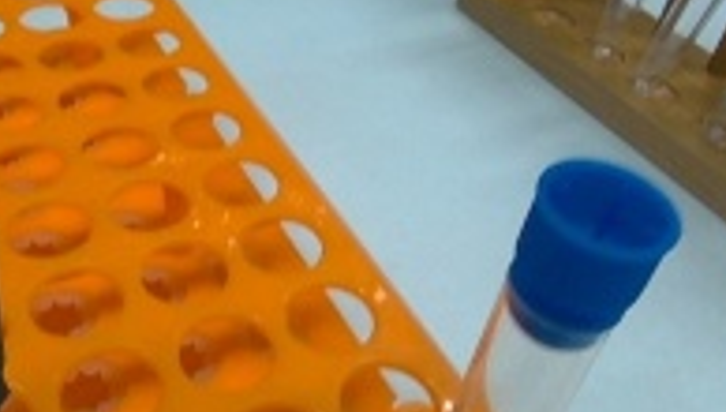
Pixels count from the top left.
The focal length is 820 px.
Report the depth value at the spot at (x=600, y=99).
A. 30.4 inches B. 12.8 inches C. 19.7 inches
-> B. 12.8 inches
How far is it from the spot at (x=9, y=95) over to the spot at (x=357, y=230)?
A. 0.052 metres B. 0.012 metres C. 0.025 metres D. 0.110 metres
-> D. 0.110 metres
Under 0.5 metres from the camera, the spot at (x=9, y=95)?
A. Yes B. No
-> A. Yes
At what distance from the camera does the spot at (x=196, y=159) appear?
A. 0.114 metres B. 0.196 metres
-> B. 0.196 metres
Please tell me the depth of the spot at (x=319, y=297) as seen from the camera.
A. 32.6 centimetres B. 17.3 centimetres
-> B. 17.3 centimetres
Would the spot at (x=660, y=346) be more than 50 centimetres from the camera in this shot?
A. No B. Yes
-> A. No
